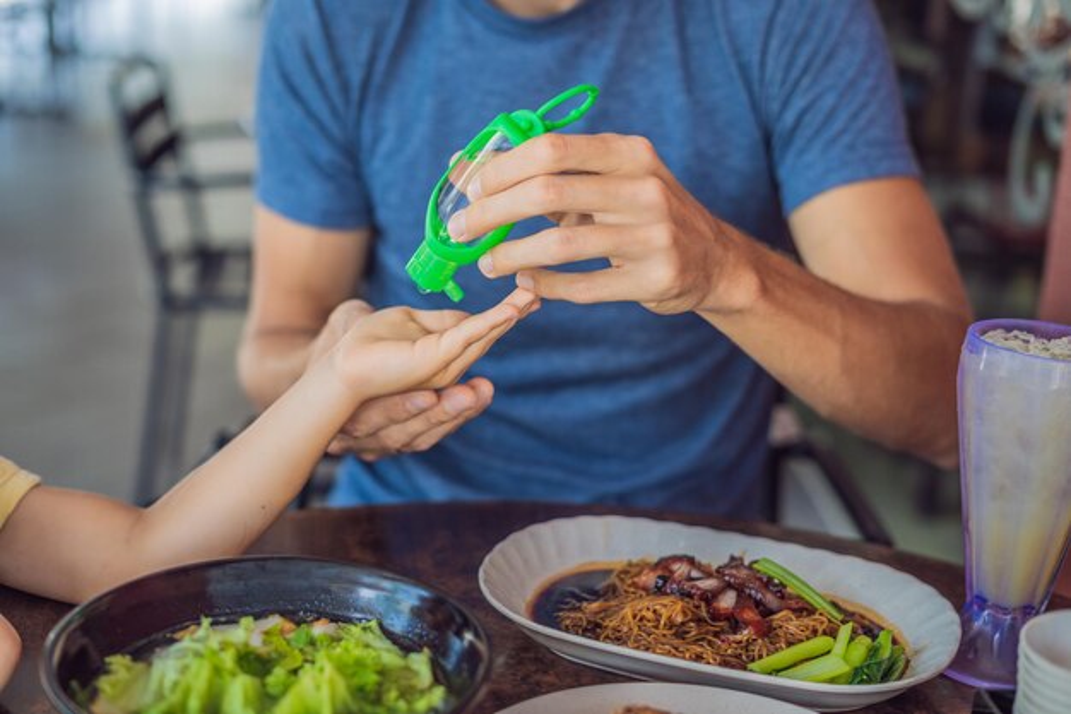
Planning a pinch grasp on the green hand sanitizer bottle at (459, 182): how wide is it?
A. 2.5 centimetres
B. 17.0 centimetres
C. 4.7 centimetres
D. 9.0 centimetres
C
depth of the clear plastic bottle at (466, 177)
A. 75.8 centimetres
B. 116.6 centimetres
B
